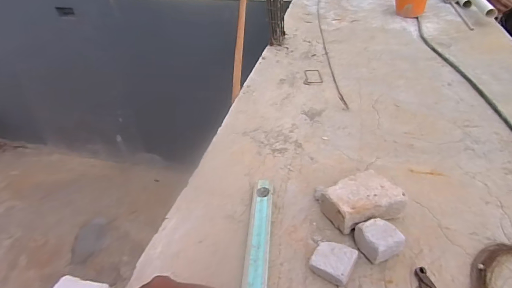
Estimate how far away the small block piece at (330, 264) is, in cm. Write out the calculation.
Edges: (313, 252), (352, 270)
True span ~ 11.2 cm
Span in the image = sqrt((352 - 313)**2 + (270 - 252)**2) = 43 px
Focal length ~ 310 px
Depth = focal length * true span / span in the image = 310 * 11.2 / 43 = 80.7 cm
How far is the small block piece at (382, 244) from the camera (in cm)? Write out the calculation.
Edges: (360, 223), (393, 256)
True span ~ 12.8 cm
Span in the image = sqrt((393 - 360)**2 + (256 - 223)**2) = 47 px
Depth = focal length * true span / span in the image = 310 * 12.8 / 47 = 84.4 cm
